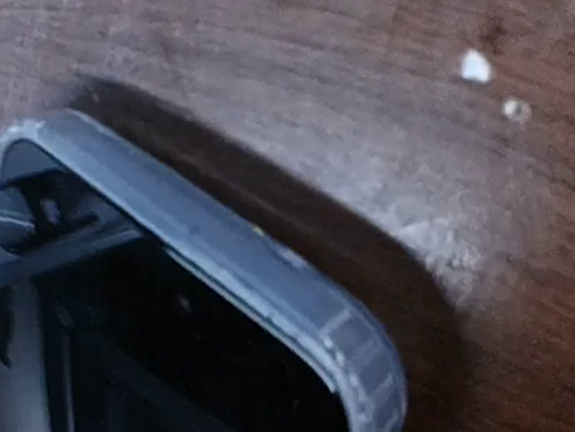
(1) What's the z-distance of the surface at (5, 158) from the camera?
Solution: about 3.2 inches
(2) What depth would a depth sensor at the camera report for the surface at (308, 168)?
Solution: about 2.7 inches
(3) am i right that the surface at (341, 397) is further from camera than the surface at (113, 348)
Yes or no?
Solution: no
(4) Estimate the distance from the camera to the surface at (313, 424).
Solution: about 2.4 inches
(5) Give the depth of the surface at (452, 373) relative to the camera.
Solution: about 2.5 inches
(6) From the camera, how far is the surface at (133, 25)?
Solution: about 3.0 inches
